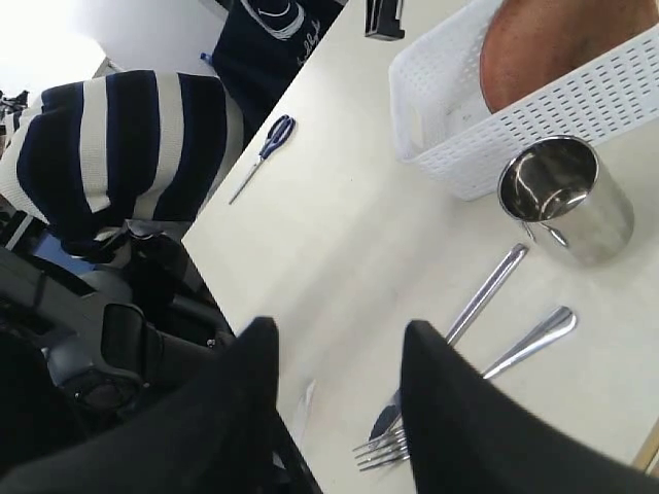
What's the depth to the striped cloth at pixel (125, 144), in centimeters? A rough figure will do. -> 115 centimeters
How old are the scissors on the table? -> Can't tell from the photo.
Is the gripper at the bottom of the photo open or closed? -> It is open.
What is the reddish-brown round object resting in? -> It is resting in a white plastic basket with small holes.
